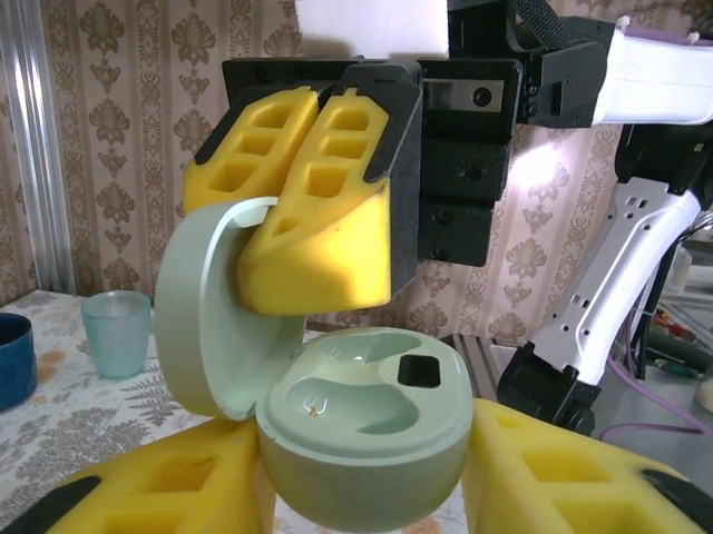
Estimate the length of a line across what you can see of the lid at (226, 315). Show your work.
Physical size ≈ 4.0 cm
Edge pixels: (201, 208), (250, 416)
Size in pixels = √((250 − 201)² + (416 − 208)²) = 214 px
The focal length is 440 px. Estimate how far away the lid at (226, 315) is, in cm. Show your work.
Depth = focal length × physical size / size in pixels = 440 × 4.0 / 214 = 8.2 cm
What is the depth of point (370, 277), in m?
0.099
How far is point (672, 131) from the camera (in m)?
0.384
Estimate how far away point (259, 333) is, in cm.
9.6
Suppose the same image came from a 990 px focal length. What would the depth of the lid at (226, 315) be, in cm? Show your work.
Depth = focal length × physical size / size in pixels = 990 × 4.0 / 214 = 18.5 cm
